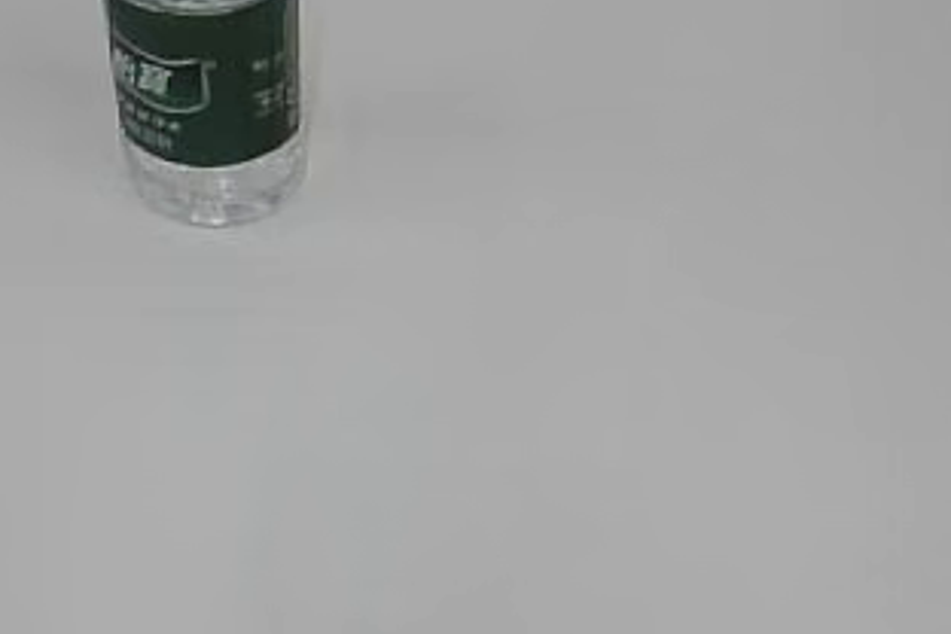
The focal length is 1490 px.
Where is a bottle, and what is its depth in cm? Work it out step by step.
Position in the image: (196, 47)
Edge pixels: (108, 44), (300, 38)
Size in the image = √((300 - 108)² + (44 - 38)²) = 192 px
True size ≈ 5.6 cm
Distance = focal length × true size / size in the image = 1490 × 5.6 / 192 = 43.5 cm
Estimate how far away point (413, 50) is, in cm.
55.4
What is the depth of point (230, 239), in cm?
48.6
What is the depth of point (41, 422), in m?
0.434
